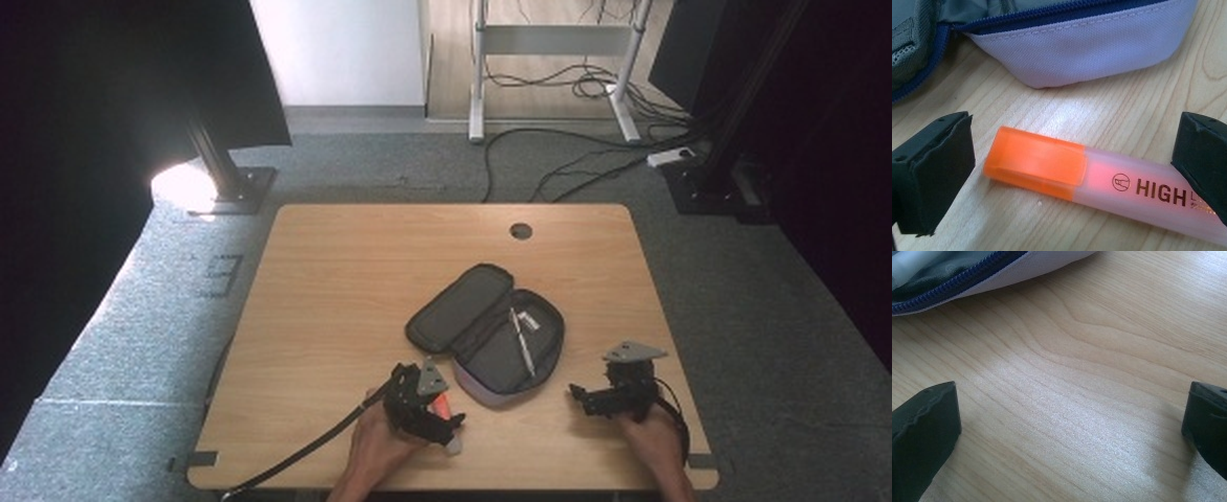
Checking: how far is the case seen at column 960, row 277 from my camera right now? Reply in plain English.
9.2cm or so.
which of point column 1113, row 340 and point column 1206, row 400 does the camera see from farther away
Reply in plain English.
Point column 1113, row 340, by depth.
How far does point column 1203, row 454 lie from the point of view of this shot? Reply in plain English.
Roughly 8.0cm from the viewpoint.
